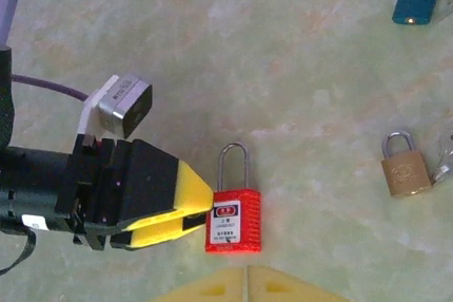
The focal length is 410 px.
Prompt: To grasp the brass padlock at (x=405, y=168), what opening width is needed? Answer in a sentence.
Response: The real-world width of the brass padlock at (x=405, y=168) is close to 2.4 cm.

Prompt: width of the red padlock at (x=233, y=221)? Answer in a sentence.
Response: Edge to edge, the red padlock at (x=233, y=221) spans 3.5 cm.

Prompt: Distance, the brass padlock at (x=405, y=168) to the red padlock at (x=233, y=221)? Answer in a sentence.
Response: The vector from the brass padlock at (x=405, y=168) to the red padlock at (x=233, y=221) has a length of 12.5 cm.

Prompt: Which has the larger distance to the camera, the brass padlock at (x=405, y=168) or the red padlock at (x=233, y=221)? Answer in a sentence.
Response: Looking at the brass padlock at (x=405, y=168) and the red padlock at (x=233, y=221), the one further back is the red padlock.

